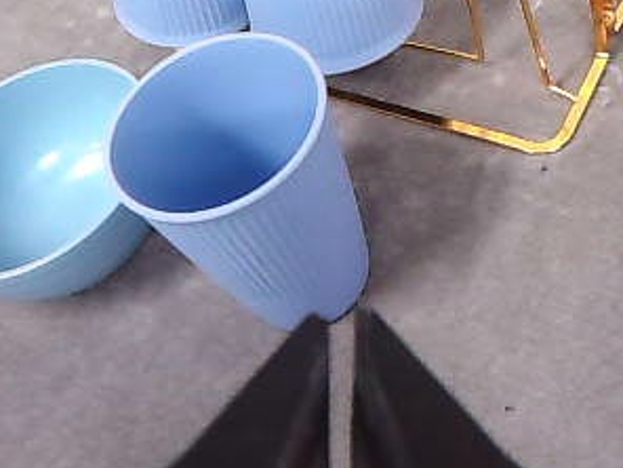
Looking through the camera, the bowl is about 18.0 inches away.
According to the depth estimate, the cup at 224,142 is 14.5 inches from the camera.
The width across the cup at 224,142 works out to 2.9 inches.
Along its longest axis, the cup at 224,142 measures 4.5 inches.
